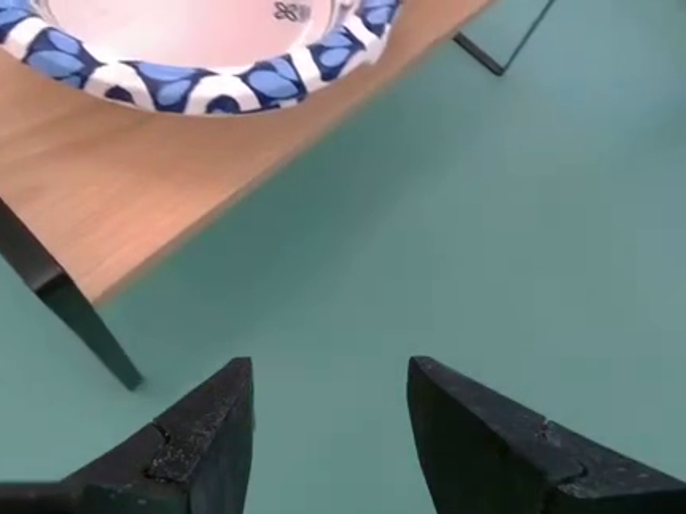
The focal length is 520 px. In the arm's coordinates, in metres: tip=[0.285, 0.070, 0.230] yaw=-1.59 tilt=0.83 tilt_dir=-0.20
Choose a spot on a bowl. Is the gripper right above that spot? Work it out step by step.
Bowl: pixel (233, 72)
Spot straight below the gripper: (229, 490)
Error right in the picture ~ -0.024 m
Error up in the picture ~ 0.111 m
Picture right, in the arm's axes = (cos(yaw), sin(yaw)) = (cos(-1.59), sin(-1.59)) = (-0.019, -1.000)
Picture up, in the arm's axes = (-sin(yaw), cos(yaw)) = (1.000, -0.019)
Move = error right * picture right + error up * picture up = -0.024 * (-0.019, -1.000) + 0.111 * (1.000, -0.019) = (0.111, 0.022) m
New position = tip + move = (0.285, 0.070) + (0.111, 0.022) = (0.396, 0.092) m
Length of the move = sqrt(0.111**2 + 0.022**2) = 0.113 m
Lined up (within 0.02 m)? 0.113 >= 0.02, so no
